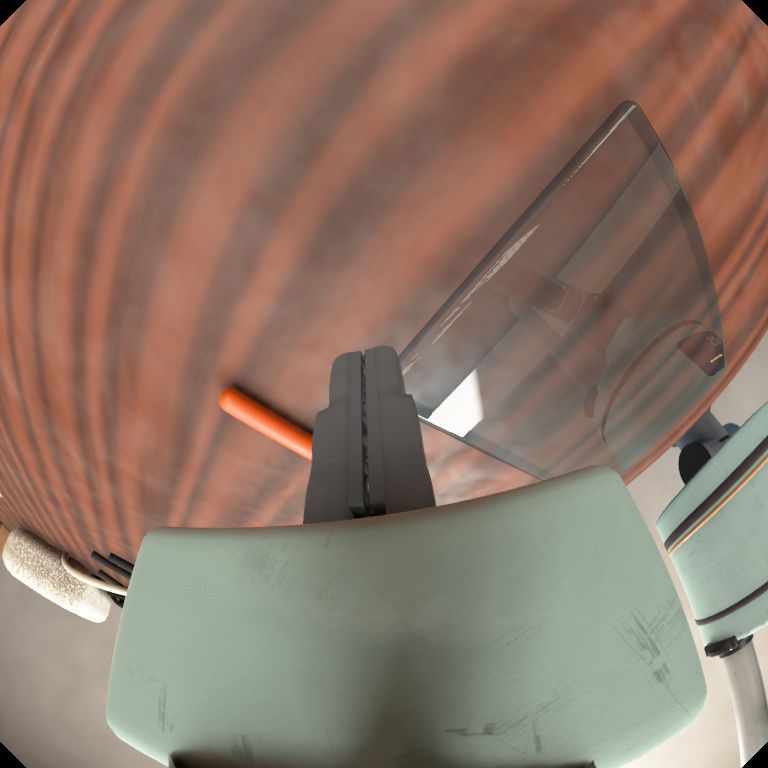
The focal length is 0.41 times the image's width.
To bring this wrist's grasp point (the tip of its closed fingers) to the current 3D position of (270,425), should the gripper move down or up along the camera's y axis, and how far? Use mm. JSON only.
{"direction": "down", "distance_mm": 43}

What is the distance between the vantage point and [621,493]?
0.034 metres

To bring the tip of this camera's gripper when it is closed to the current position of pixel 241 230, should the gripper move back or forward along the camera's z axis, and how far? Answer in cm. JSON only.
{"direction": "back", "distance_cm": 2.3}

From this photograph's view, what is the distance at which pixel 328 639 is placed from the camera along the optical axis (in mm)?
29

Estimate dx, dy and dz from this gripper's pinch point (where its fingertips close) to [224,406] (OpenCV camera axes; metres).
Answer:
(-0.075, 0.033, 0.016)

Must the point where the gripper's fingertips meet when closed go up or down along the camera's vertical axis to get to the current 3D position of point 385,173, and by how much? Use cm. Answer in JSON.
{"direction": "up", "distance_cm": 5.9}

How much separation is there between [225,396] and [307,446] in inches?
2.10

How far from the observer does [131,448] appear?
184 mm

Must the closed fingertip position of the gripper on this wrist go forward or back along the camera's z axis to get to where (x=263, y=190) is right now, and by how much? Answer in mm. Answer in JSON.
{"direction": "back", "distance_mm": 32}

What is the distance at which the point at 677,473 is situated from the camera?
3.881 feet

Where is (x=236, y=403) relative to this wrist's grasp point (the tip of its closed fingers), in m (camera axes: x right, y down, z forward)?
(-0.068, 0.031, 0.017)

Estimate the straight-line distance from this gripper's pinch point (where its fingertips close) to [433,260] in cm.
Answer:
4.3

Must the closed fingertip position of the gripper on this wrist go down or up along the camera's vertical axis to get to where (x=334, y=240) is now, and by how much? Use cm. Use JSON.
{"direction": "up", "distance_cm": 3.7}

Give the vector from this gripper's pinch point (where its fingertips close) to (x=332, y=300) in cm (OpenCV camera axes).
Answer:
(-1.5, -1.5, 0.0)

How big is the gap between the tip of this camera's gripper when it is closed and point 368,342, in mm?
15

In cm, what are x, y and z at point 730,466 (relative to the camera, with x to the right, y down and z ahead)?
(46.1, 11.0, 22.6)

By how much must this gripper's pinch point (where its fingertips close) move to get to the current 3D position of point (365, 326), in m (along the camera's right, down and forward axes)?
(-0.001, -0.005, 0.009)

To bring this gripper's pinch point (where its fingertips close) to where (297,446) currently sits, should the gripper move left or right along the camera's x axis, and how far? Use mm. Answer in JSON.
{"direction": "left", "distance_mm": 41}
